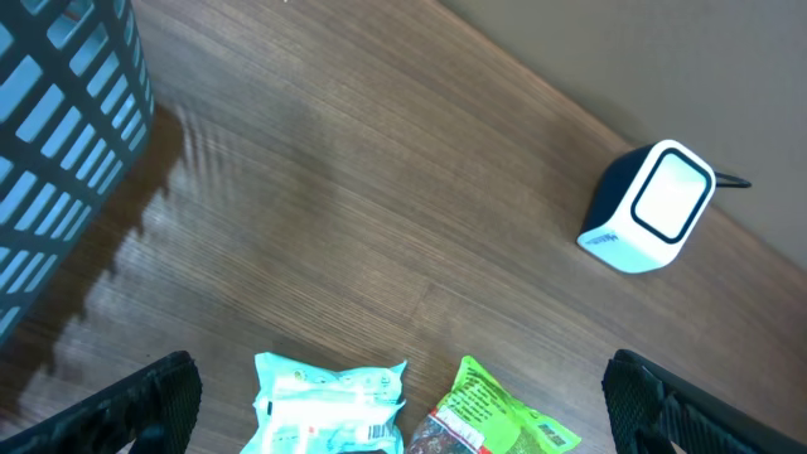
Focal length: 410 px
Prompt: 3.4 in forward along the gripper axis — would that still leave it short of the packet at pixel (325, 410)? Yes or no?
Response: yes

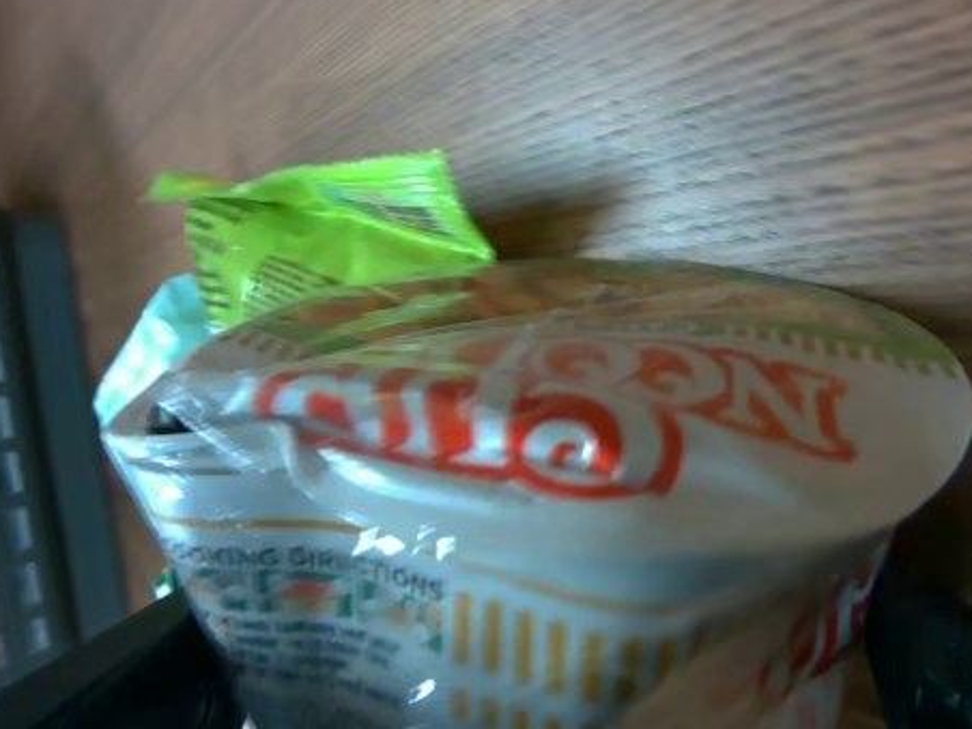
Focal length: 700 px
Prompt: 1.9 in forward along the gripper axis — would that still leave it short of the green bag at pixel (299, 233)? Yes or no?
Response: yes

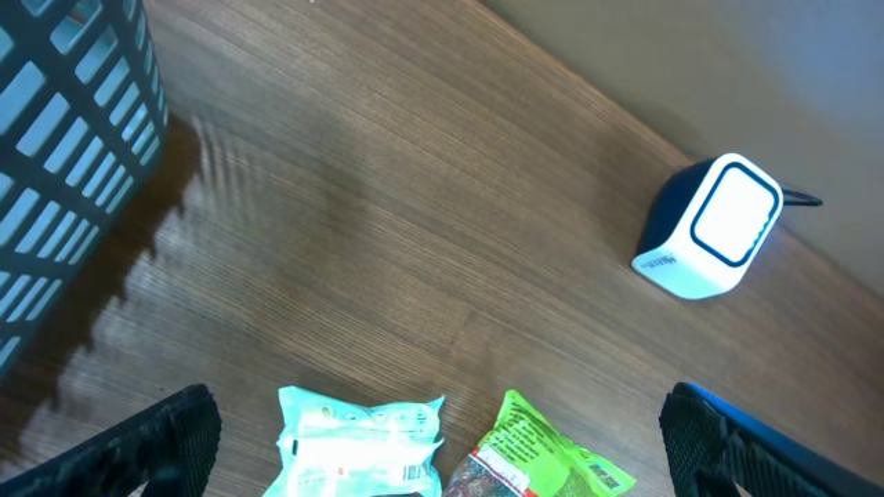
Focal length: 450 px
Prompt: 13 in forward along the gripper axis — would that still leave it short of the packet at pixel (357, 449)? Yes or no?
Response: no

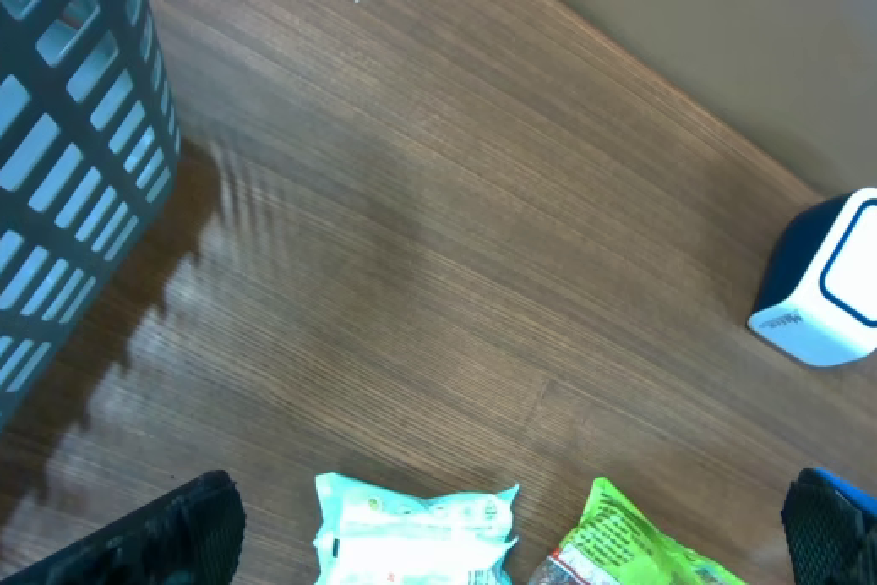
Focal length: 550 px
Prompt: 3 in forward along the gripper axis — would that still leave it short of the packet at pixel (411, 550)? Yes or no?
Response: yes

